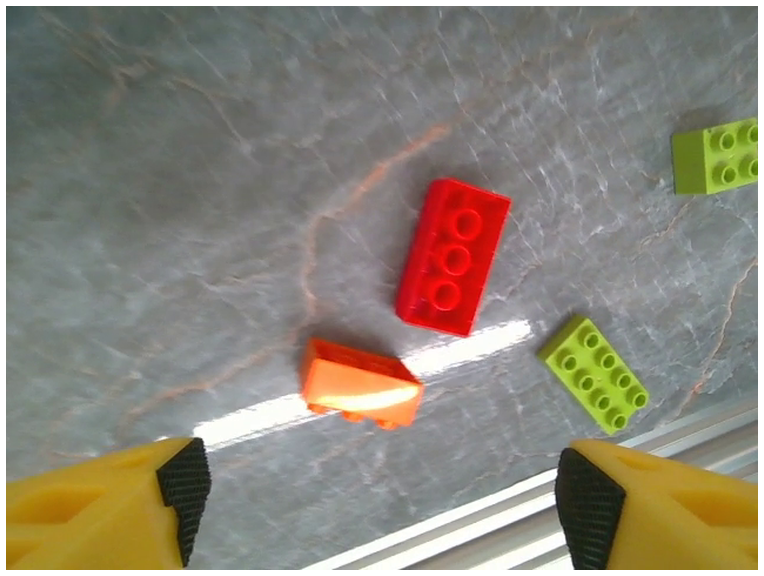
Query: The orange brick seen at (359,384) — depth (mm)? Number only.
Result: 188
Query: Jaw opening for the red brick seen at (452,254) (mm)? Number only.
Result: 37
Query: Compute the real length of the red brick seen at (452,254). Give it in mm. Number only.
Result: 63
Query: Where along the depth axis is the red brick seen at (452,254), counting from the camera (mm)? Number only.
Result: 200
